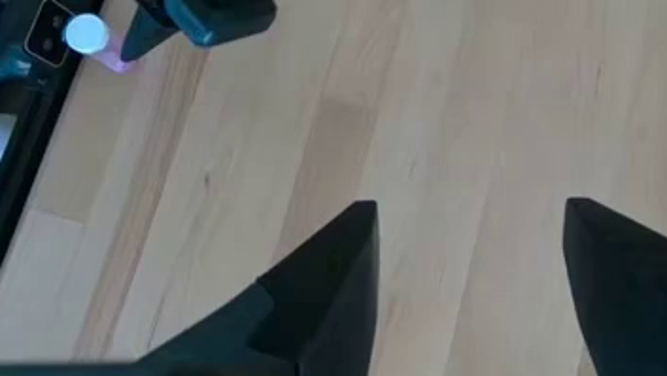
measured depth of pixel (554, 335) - 17 inches
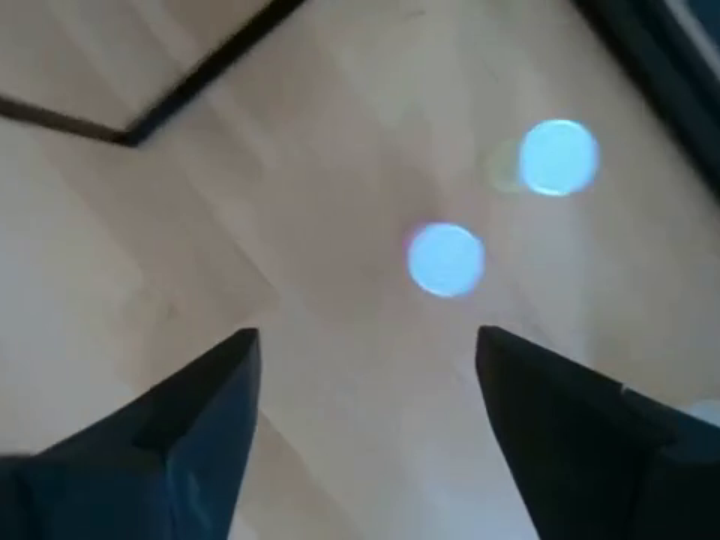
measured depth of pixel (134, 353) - 10 inches
